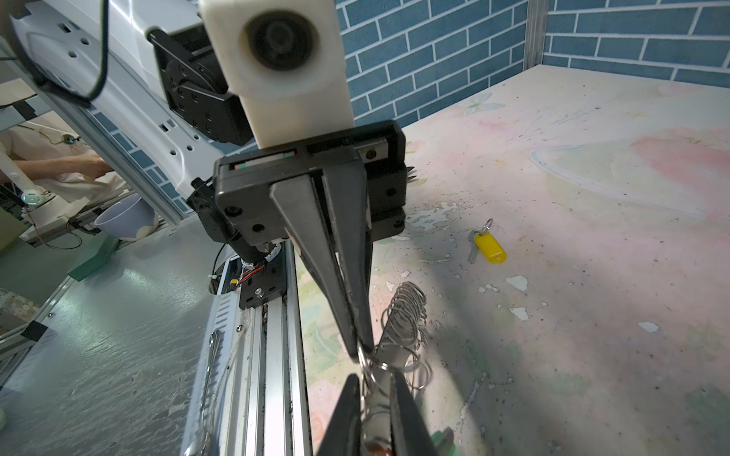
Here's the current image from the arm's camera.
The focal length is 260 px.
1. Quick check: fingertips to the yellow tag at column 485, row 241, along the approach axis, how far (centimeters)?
22.2
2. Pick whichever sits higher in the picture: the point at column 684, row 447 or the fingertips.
the fingertips
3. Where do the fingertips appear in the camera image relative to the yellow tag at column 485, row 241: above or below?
below
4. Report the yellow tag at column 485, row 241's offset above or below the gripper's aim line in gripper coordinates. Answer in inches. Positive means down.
2.4
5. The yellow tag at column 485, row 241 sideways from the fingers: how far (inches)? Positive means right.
5.7
